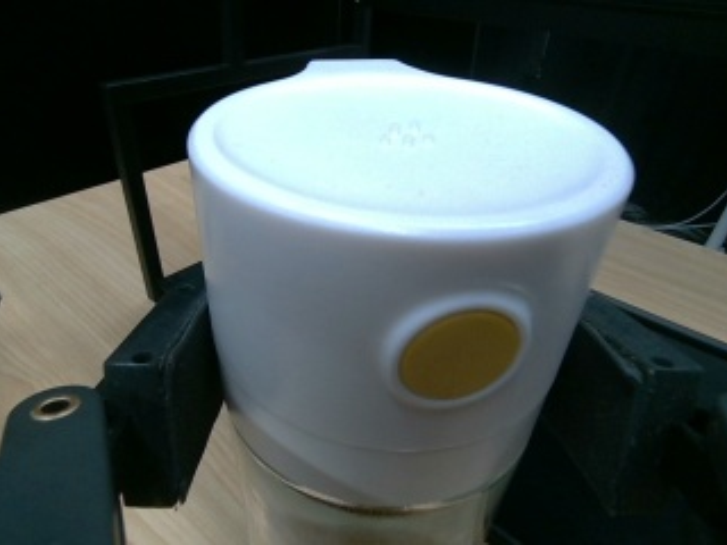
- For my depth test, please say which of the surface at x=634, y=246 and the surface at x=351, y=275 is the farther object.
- the surface at x=634, y=246
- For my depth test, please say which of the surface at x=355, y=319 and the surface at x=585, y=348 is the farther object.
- the surface at x=585, y=348
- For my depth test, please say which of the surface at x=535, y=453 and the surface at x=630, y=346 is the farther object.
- the surface at x=535, y=453
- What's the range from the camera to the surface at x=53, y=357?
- 0.245 m
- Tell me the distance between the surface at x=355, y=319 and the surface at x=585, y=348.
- 0.043 m
